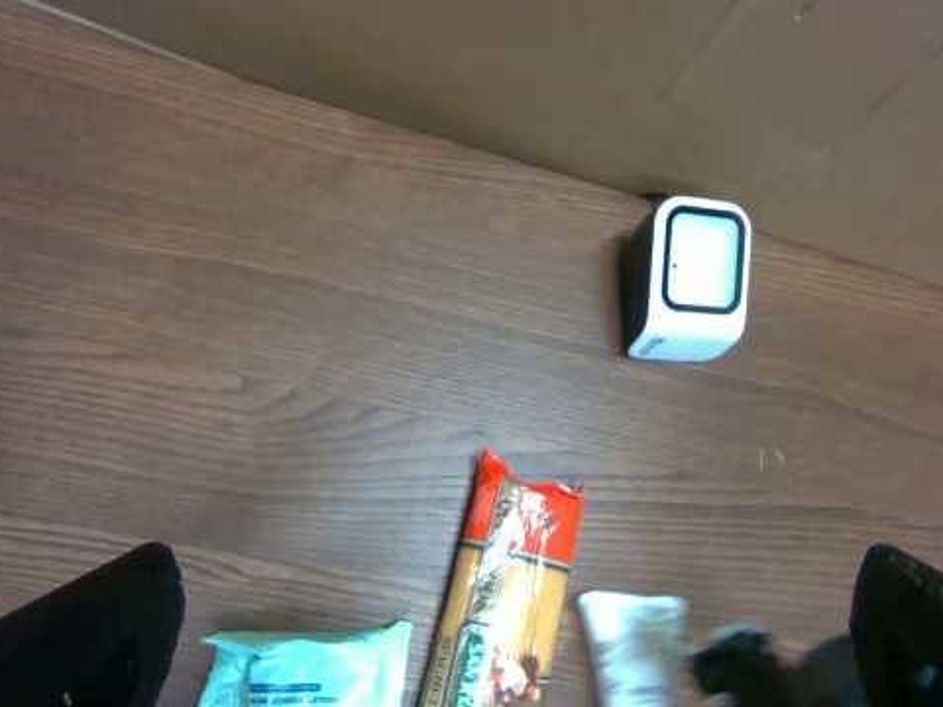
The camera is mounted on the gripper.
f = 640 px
Depth-wise, along the approach, the orange-ended packet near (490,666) lies in front of the fingers by 22cm.
The alignment correction needed for the orange-ended packet in the end effector's frame is 1cm to the left and 30cm down.
